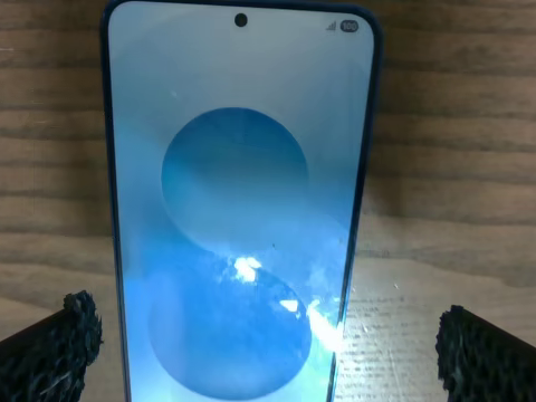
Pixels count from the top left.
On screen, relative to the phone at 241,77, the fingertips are lower.
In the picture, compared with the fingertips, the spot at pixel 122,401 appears lower.
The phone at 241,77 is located 6.7 cm from the end effector's fingertips.
